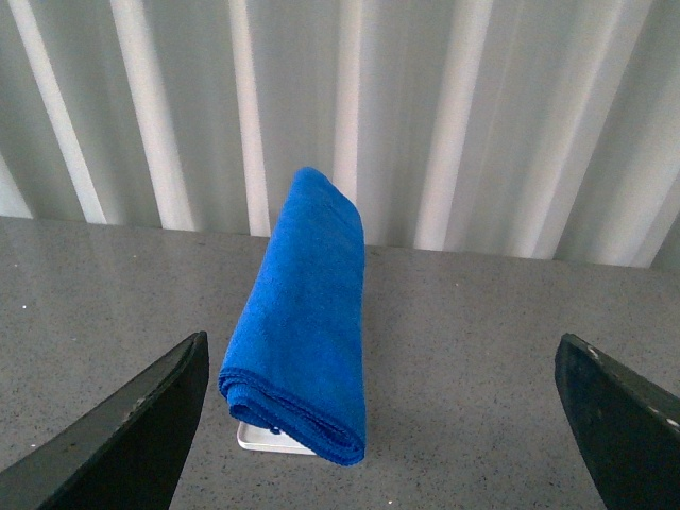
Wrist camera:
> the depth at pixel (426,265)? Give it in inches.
26.5 in
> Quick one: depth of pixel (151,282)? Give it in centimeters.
60.3 cm
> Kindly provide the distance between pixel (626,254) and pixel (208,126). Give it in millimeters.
697 mm
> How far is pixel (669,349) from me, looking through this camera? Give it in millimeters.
524 mm
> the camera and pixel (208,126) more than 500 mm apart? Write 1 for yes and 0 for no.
1
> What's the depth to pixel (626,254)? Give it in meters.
0.683 m
